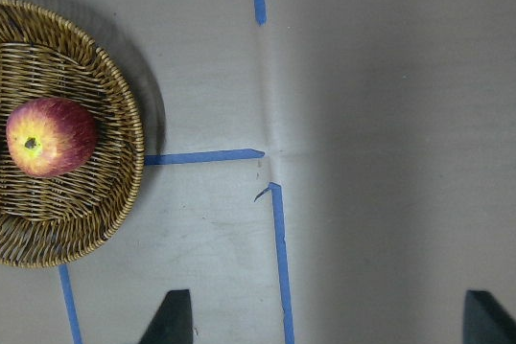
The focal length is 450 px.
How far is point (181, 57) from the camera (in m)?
0.42
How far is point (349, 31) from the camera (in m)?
0.40
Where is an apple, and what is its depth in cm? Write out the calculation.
Position in the image: (52, 137)
Endpoints: (44, 98), (59, 174)
Apparent size = sqrt((59 - 44)^2 + (174 - 98)^2) = 77 px
Real size: about 6.6 cm
Depth = focal length * real size / apparent size = 450 * 6.6 / 77 = 38.6 cm
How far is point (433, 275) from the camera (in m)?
0.45
